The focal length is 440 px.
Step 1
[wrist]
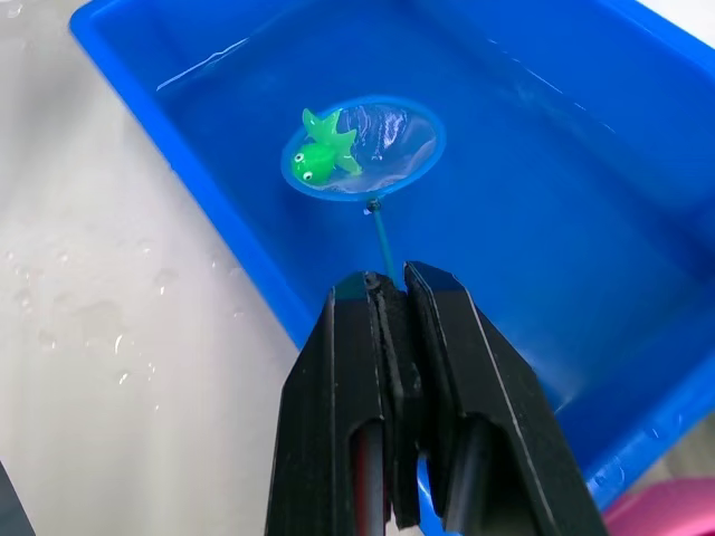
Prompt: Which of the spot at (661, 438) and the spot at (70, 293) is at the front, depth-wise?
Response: The spot at (661, 438) is the nearer one.

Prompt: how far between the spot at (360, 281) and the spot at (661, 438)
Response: Approximately 105mm.

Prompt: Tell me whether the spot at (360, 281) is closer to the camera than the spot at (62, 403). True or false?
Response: True.

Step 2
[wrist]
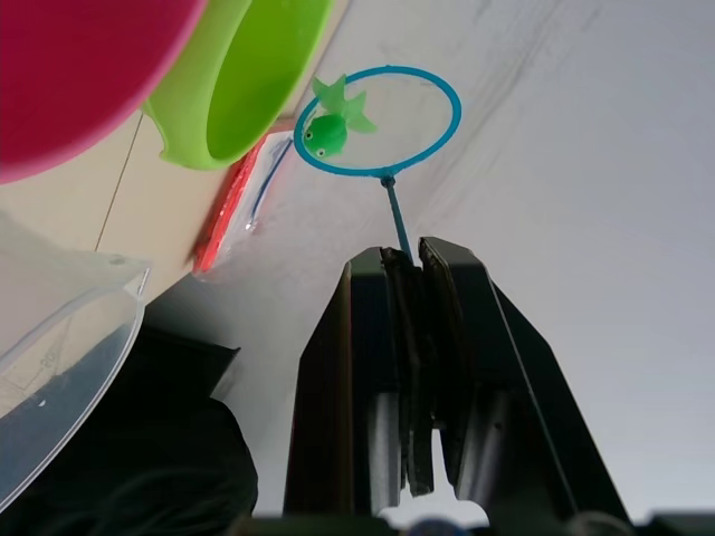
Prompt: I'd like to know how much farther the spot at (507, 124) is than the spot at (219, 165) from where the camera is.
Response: The spot at (507, 124) is 442mm farther back.

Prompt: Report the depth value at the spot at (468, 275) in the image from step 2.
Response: 72mm.

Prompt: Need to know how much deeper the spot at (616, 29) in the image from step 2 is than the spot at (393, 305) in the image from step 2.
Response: The spot at (616, 29) in the image from step 2 is farther by 486mm.

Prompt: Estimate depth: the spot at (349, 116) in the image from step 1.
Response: It's about 209mm away.

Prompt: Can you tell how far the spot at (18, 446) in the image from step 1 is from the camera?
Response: The camera is 200mm from the spot at (18, 446) in the image from step 1.

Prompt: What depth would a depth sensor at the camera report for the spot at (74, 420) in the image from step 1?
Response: About 205mm from the camera.

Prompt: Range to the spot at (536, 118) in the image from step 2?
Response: About 617mm.

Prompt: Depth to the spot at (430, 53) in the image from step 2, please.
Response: I'd estimate 613mm.

